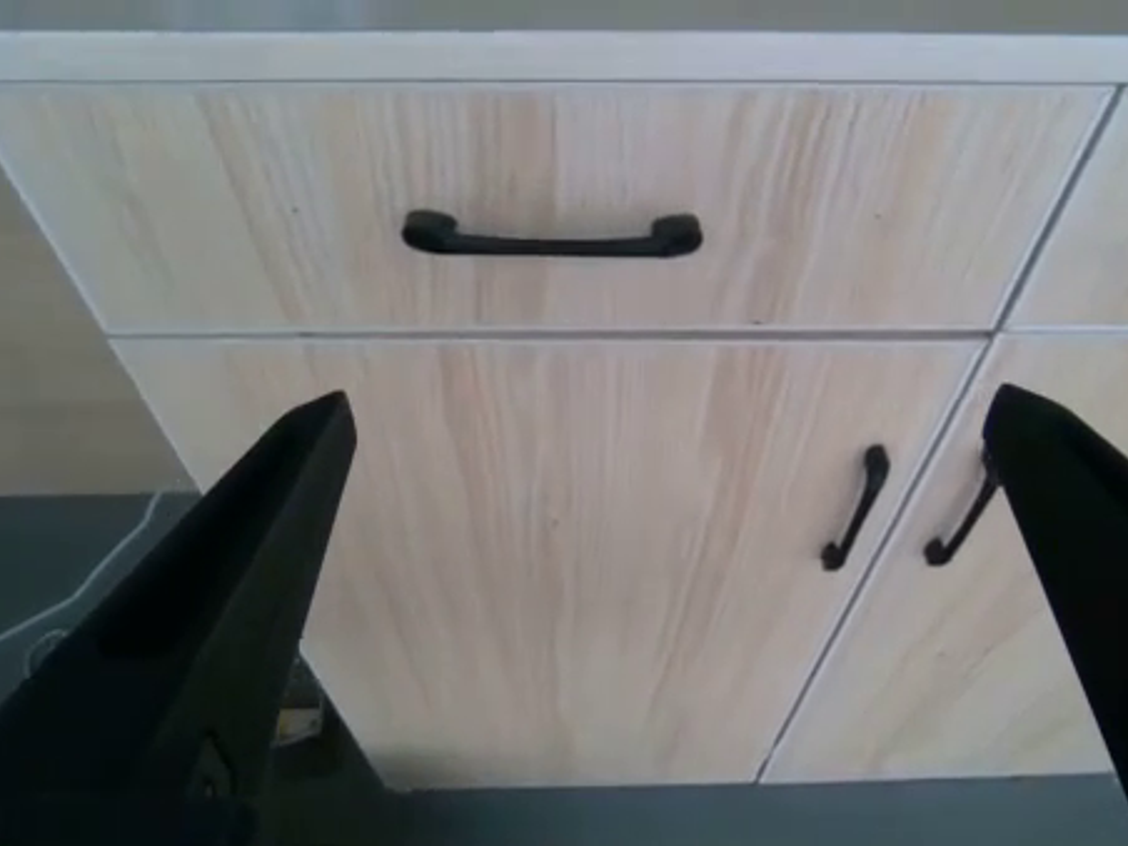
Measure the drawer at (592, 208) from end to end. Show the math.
True size ≈ 46.5 cm
Edges: (33, 208), (1049, 208)
Size in the image = 1049 - 33 = 1016 px
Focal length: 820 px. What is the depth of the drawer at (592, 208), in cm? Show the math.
Distance from the camera = focal length * true size / size in the image = 820 * 46.5 / 1016 = 37.5 cm
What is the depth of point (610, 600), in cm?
67.5
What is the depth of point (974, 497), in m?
0.565
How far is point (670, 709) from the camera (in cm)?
85.7
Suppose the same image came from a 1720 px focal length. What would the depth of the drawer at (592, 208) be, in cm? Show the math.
Distance from the camera = focal length * true size / size in the image = 1720 * 46.5 / 1016 = 78.7 cm
